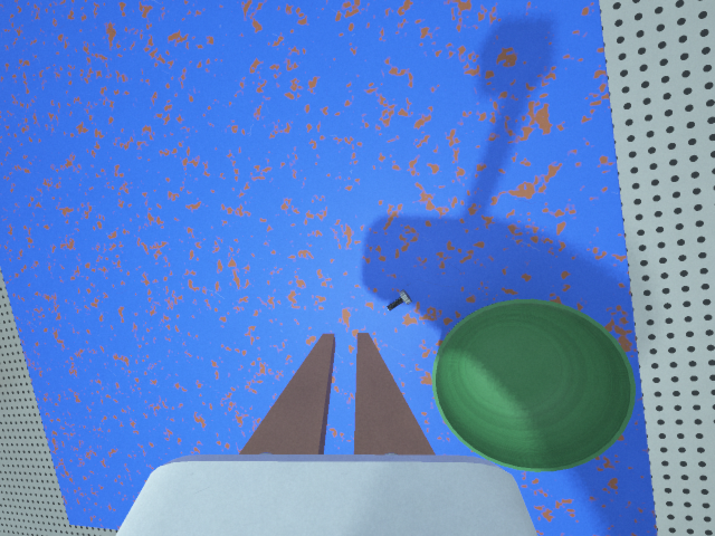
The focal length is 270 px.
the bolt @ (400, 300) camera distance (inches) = 9.8
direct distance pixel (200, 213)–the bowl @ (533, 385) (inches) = 14.8
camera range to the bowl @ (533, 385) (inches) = 9.2
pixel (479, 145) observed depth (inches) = 9.0
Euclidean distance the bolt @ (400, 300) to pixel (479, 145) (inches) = 6.0
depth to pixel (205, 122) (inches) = 11.2
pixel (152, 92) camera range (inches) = 11.6
